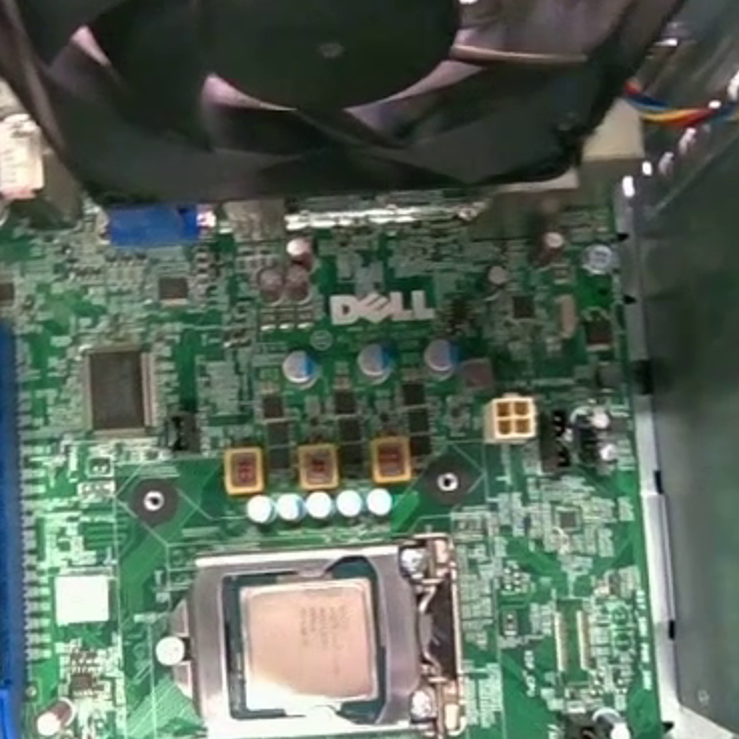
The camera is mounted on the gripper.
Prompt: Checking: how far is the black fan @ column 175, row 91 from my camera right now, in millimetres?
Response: 132 mm

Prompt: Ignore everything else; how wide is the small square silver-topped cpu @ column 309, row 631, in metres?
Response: 0.032 m

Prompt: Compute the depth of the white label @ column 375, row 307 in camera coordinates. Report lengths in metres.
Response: 0.206 m

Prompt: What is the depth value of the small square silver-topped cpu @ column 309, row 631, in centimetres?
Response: 19.5 cm

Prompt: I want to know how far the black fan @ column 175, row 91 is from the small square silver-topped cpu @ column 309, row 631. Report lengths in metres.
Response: 0.122 m

